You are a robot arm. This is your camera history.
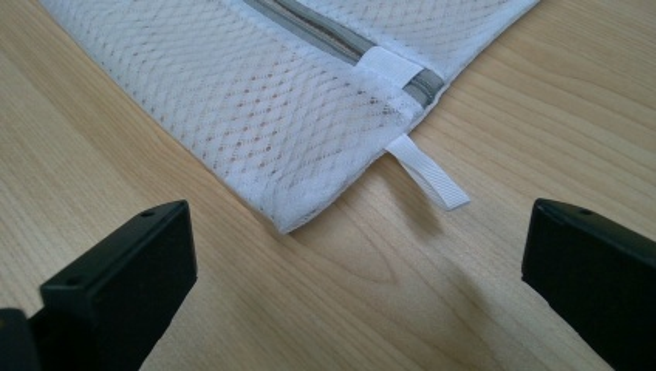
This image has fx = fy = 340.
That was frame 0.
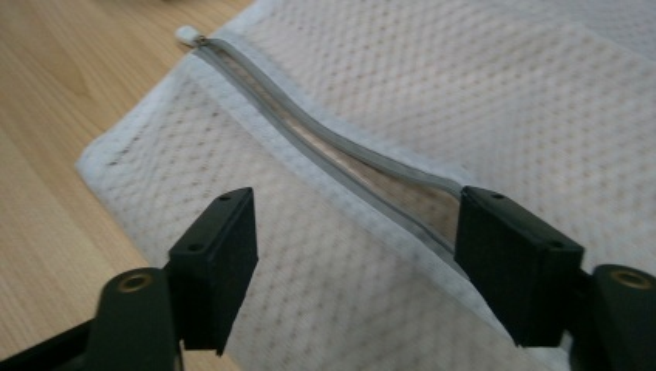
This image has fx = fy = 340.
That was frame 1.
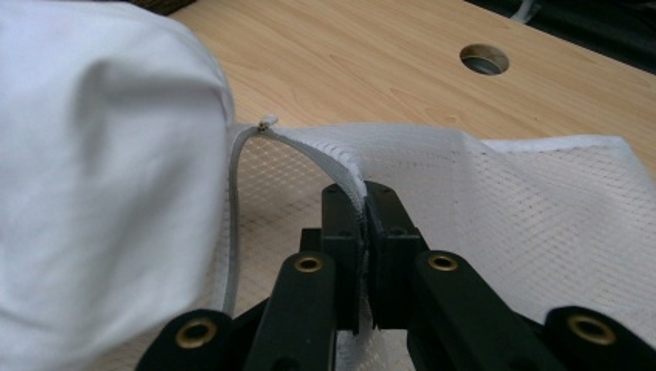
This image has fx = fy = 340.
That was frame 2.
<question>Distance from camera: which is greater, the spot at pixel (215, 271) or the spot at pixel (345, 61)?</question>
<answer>The spot at pixel (345, 61)</answer>
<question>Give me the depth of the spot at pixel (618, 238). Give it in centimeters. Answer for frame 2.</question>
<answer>22.6 centimeters</answer>
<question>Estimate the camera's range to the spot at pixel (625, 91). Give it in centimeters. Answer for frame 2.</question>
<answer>32.0 centimeters</answer>
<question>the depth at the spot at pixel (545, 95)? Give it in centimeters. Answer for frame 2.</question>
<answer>31.8 centimeters</answer>
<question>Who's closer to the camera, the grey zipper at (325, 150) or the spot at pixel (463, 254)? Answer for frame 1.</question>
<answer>The spot at pixel (463, 254)</answer>
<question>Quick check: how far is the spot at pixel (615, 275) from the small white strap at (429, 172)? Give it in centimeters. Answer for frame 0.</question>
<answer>6.8 centimeters</answer>
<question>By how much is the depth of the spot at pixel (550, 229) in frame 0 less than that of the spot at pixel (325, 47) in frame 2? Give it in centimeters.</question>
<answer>27.6 centimeters</answer>
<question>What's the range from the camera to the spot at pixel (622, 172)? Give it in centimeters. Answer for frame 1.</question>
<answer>13.9 centimeters</answer>
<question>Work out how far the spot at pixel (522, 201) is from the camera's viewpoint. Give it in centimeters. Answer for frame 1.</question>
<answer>13.6 centimeters</answer>
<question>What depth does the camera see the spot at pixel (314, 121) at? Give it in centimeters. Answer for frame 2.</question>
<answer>29.8 centimeters</answer>
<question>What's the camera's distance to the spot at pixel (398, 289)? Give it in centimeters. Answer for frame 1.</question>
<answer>12.0 centimeters</answer>
